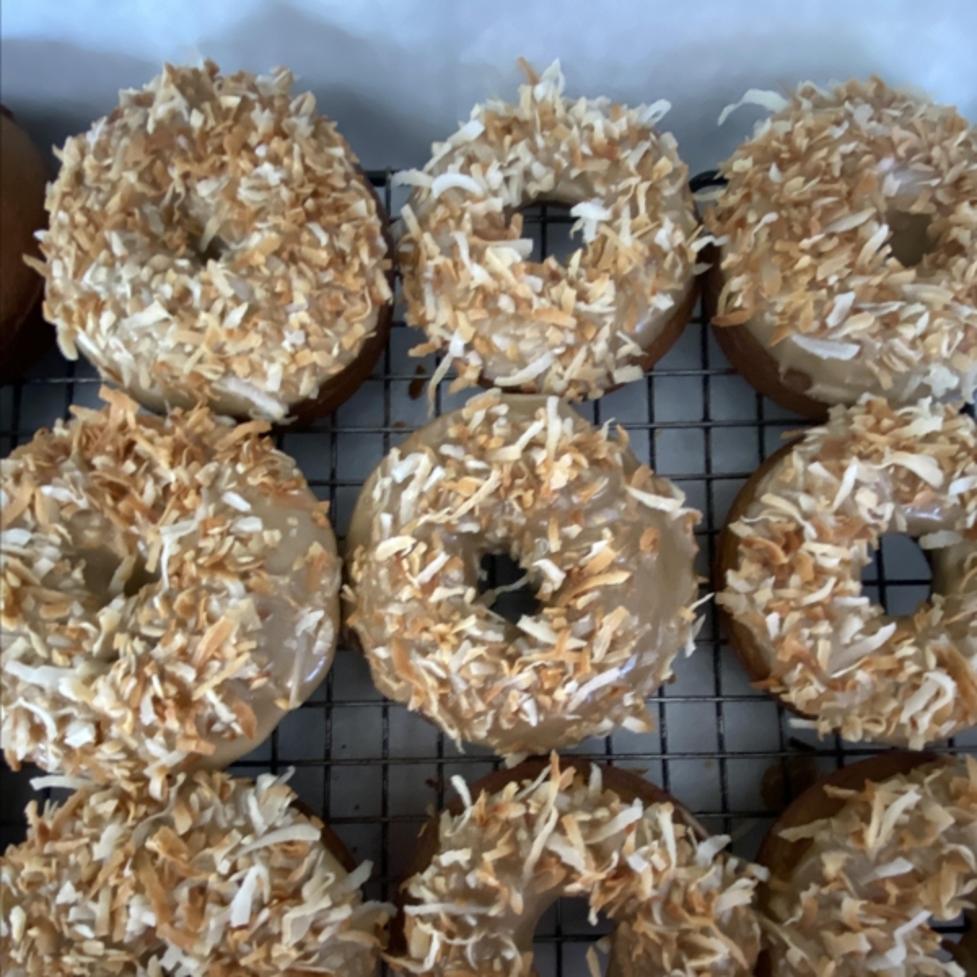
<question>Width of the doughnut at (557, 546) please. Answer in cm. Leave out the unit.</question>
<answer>8.6</answer>
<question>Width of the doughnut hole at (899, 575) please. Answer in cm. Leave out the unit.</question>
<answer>1.9</answer>
